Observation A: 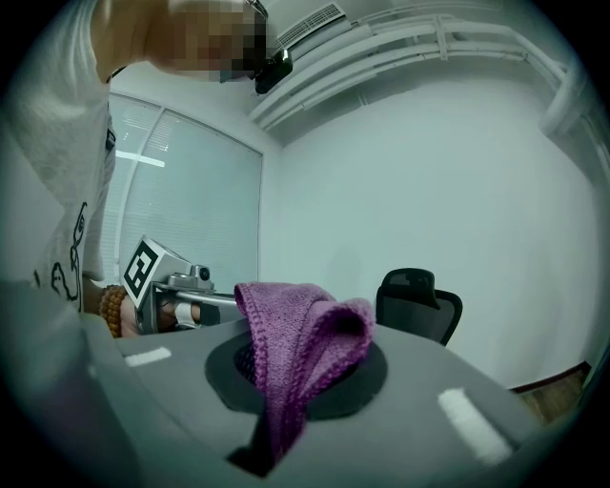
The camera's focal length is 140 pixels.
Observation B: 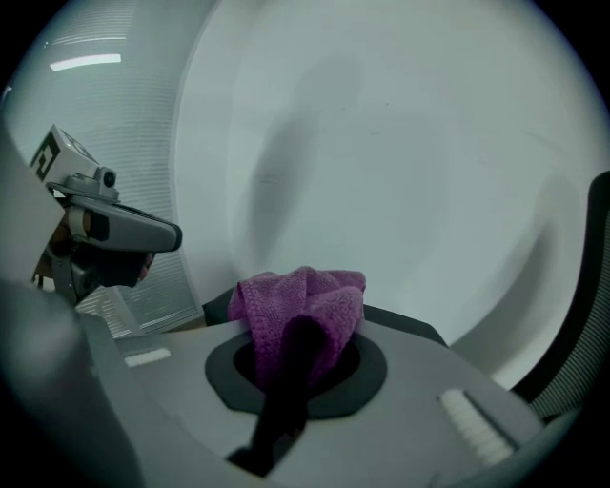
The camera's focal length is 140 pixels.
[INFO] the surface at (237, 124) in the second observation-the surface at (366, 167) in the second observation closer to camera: the surface at (366, 167) in the second observation
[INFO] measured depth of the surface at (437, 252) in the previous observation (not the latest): 0.88 m
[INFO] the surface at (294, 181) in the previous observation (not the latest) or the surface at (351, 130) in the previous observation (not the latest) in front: the surface at (351, 130) in the previous observation (not the latest)
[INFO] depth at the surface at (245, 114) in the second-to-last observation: 1.45 m
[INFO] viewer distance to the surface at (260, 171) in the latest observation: 0.55 m
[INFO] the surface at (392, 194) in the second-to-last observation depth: 1.11 m
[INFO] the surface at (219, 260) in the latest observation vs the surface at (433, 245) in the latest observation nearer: the surface at (433, 245) in the latest observation
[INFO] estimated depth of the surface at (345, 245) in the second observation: 0.41 m
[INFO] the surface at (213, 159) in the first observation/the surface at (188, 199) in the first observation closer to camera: the surface at (188, 199) in the first observation
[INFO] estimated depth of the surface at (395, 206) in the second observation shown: 0.30 m
